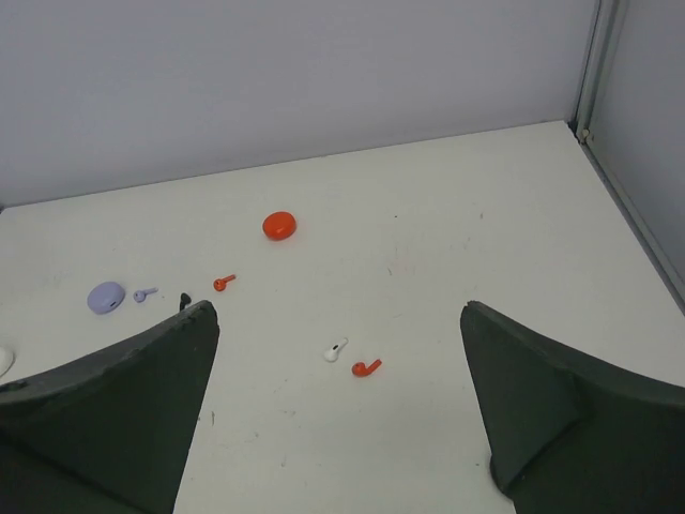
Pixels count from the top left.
What's the camera's distance to pixel (460, 180)?
618 millimetres.
For this image, determine the depth of pixel (227, 198).
713 millimetres.
Tell me how far into the scene pixel (590, 106) sits, measured from the camera.
648 millimetres.
Find the distance between pixel (250, 419) and the camera.
434 millimetres.
I want to know how far pixel (389, 156) is from the camera.
696 millimetres.
Given 100 millimetres, is pixel (579, 479) nearer the camera than that? Write 1 for yes and 0 for no.
1
I want to know how far pixel (289, 89) is from the camera.
671 millimetres.
